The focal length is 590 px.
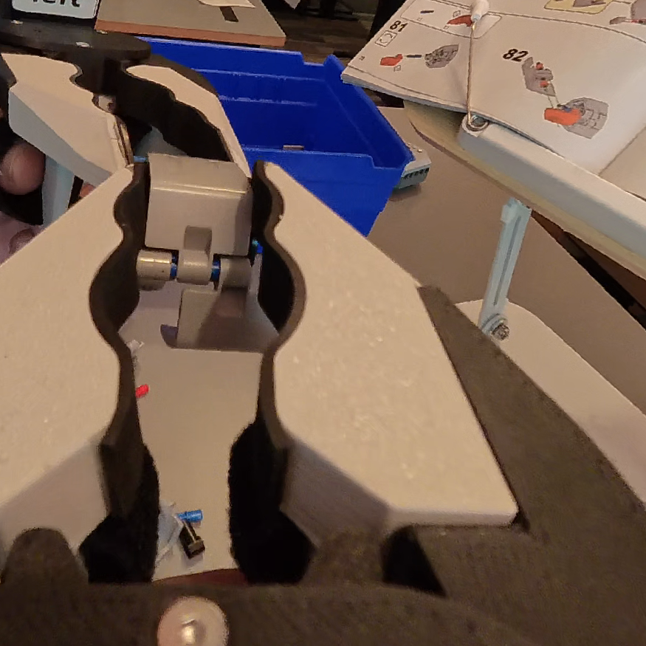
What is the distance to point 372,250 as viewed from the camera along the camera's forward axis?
0.346 feet

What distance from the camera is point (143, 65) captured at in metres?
0.226

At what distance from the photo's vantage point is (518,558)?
6.9 centimetres

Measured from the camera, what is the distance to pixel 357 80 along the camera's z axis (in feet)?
1.242

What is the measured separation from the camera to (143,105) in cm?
20.8

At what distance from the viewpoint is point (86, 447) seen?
2.66 inches

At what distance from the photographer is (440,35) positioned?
0.359m

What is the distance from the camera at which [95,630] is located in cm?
5.2

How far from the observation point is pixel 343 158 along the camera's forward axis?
418mm
